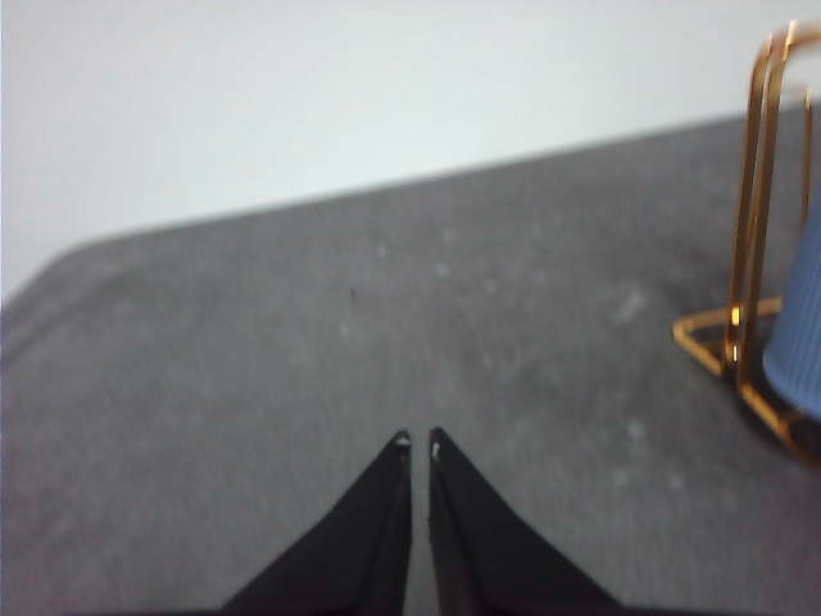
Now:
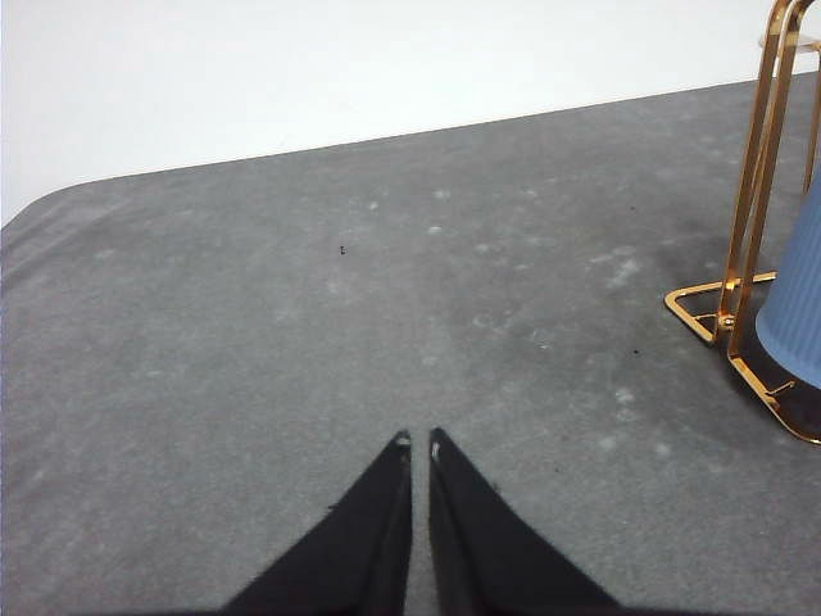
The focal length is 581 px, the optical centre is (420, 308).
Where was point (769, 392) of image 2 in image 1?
[780, 422]
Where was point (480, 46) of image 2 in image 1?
[481, 93]
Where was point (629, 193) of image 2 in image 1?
[632, 227]
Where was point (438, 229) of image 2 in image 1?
[446, 270]
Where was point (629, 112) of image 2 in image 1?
[629, 149]
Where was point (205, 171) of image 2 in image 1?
[220, 222]
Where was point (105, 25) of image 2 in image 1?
[123, 88]
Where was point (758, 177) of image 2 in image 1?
[753, 211]
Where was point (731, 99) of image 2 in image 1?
[730, 131]
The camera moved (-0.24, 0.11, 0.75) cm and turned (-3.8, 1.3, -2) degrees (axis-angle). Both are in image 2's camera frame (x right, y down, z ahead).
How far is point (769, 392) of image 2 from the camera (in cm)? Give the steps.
Match in image 1: (780, 422)
Lens distortion: small
Without the rotation = (780, 422) rotated by (3.8, -1.3, 2) degrees = (755, 393)
Parallax in x = 755 − 769 = -14 px
Pixels from centre = 755 − 420 = 335 px
Depth = (focal length × move right − pixels from centre × move ahead) ÷ parallax = (581 × (-0.24) − 335 × 0.75) ÷ (-14) = (-139.44 − 251.25) ÷ (-14) = -390.69 ÷ (-14) = 27.9 cm
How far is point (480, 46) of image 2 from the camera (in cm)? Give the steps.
Match in image 1: (481, 93)
Lens distortion: small
Without the rotation = (481, 93) rotated by (3.8, -1.3, 2) degrees = (478, 51)
Parallax in y = 51 − 46 = 5 px, too small to triangulate
Depth ≈ 64.9 cm
